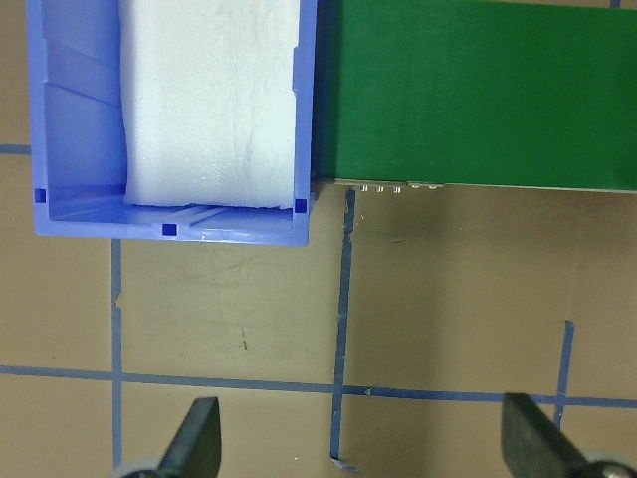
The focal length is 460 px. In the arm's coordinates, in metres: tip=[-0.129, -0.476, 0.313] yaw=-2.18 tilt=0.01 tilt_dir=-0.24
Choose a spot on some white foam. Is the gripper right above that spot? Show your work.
White foam: at (209, 107)
Going straight down, the gripper lands at: (337, 265)
Gap right in the picture ≈ -0.115 m
Gap up in the picture ≈ 0.156 m
Picture right, in the arm's axes = (cos(yaw), sin(yaw)) = (cos(-2.18), sin(-2.18)) = (-0.572, -0.820)
Picture up, in the arm's axes = (-sin(yaw), cos(yaw)) = (0.820, -0.572)
Move = gap right × picture right + gap up × picture up = -0.115 × (-0.572, -0.820) + 0.156 × (0.820, -0.572) = (0.194, 0.005) m
Goal = tip + move = (-0.129, -0.476) + (0.194, 0.005) = (0.065, -0.471) m
Length of the move = √(0.194² + 0.005²) = 0.194 m
Lined up (within 0.02 m)? 0.194 ≥ 0.02, so no
